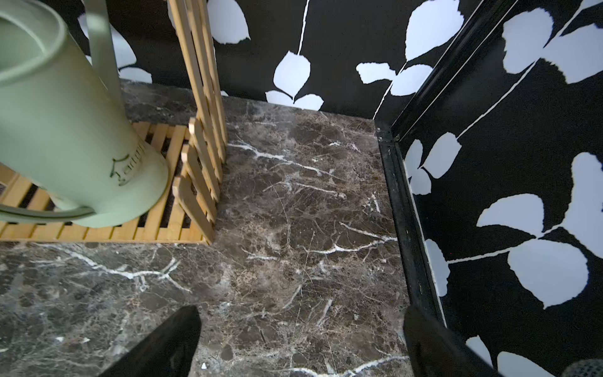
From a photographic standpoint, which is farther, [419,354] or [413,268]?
[413,268]

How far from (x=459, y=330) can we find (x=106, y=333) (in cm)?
54.5

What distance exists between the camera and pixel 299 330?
1.020ft

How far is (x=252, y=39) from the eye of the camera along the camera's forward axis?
403 mm

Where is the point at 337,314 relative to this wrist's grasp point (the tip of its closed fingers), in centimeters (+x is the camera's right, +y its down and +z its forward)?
(6.0, 12.6, 23.5)

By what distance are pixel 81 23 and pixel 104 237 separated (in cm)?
37.3

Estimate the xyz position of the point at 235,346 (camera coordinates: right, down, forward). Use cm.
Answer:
(-8.7, 19.6, 28.9)

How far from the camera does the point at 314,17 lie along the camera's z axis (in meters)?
0.372

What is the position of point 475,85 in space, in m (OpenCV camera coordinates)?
(0.321, -0.182, 0.382)

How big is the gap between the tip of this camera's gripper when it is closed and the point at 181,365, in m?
0.050

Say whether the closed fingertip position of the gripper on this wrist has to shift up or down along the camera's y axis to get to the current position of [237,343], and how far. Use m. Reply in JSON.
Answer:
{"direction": "down", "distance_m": 0.142}

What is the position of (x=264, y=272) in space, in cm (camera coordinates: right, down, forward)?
(-5.4, 11.8, 33.7)

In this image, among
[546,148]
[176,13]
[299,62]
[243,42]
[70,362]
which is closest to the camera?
[176,13]

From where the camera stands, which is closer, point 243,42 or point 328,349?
point 328,349

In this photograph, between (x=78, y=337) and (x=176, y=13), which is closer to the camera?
(x=176, y=13)

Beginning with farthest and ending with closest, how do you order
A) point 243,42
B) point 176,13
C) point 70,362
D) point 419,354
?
1. point 243,42
2. point 70,362
3. point 176,13
4. point 419,354

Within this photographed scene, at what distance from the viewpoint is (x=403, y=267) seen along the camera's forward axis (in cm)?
38.8

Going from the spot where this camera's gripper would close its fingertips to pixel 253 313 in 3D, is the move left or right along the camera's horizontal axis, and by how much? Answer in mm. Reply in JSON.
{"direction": "left", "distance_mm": 67}

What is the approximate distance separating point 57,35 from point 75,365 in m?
0.330

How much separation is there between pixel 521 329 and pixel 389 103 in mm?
452

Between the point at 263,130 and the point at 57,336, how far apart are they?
1.379 feet

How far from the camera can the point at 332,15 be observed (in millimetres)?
369

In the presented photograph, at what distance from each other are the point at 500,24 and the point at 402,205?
32.2cm

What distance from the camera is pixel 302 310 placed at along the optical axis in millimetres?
323

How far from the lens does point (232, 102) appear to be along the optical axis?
0.482 meters

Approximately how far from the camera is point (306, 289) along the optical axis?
0.338 m

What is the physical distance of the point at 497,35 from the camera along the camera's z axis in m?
0.350
